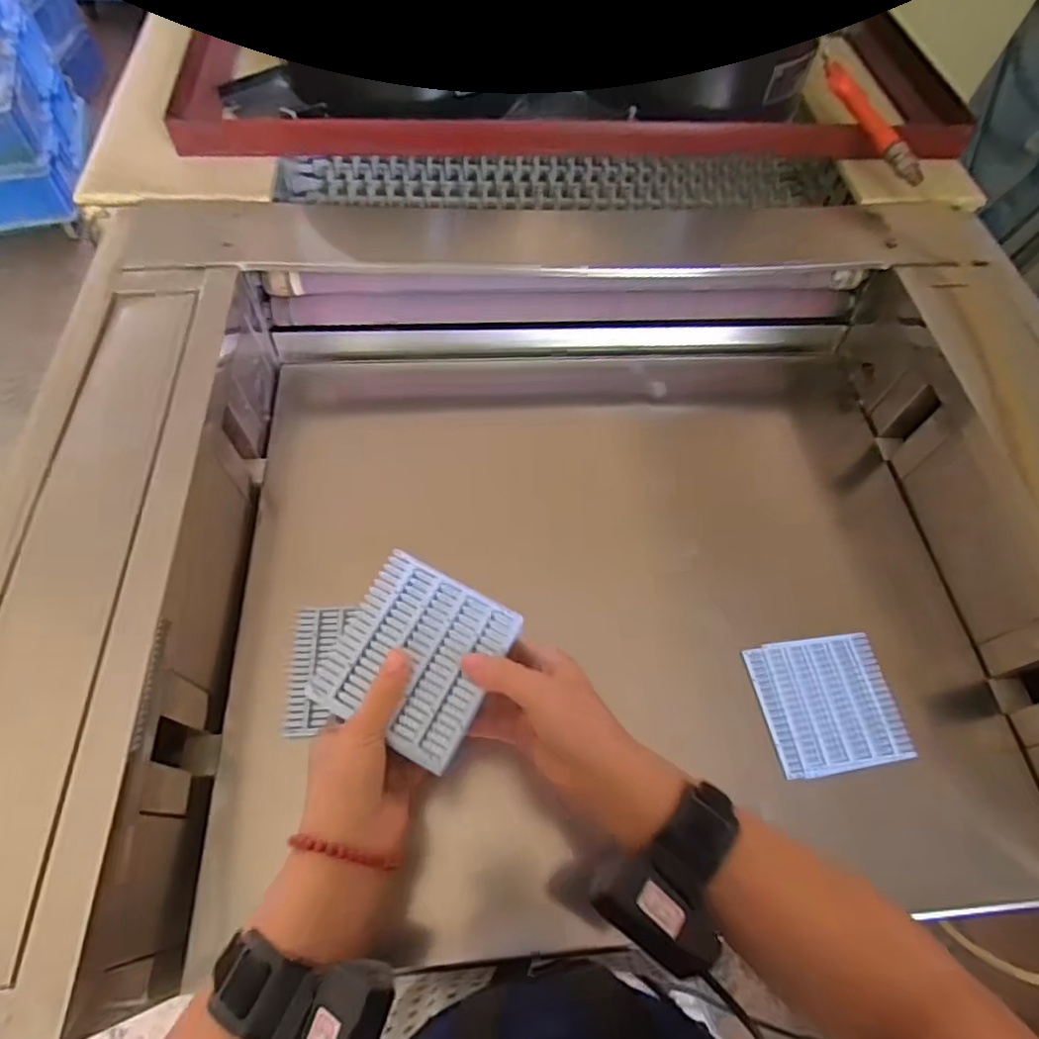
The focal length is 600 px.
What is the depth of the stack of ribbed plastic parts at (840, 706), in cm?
52.9
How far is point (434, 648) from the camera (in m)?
0.394
